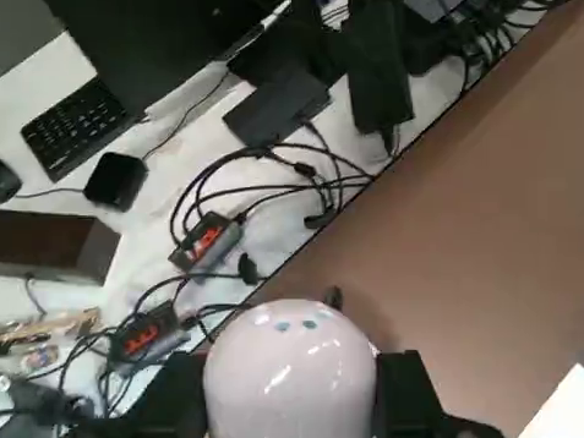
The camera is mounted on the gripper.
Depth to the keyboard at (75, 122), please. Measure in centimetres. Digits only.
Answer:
81.8
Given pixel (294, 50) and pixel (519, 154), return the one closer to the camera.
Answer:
pixel (519, 154)
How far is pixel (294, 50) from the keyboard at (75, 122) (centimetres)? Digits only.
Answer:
38.7
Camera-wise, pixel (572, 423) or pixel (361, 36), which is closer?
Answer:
pixel (572, 423)
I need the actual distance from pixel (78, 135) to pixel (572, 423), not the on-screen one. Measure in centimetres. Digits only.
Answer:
80.7
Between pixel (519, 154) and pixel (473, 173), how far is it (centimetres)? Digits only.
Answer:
7.0
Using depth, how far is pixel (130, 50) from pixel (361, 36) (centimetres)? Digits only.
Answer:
32.7
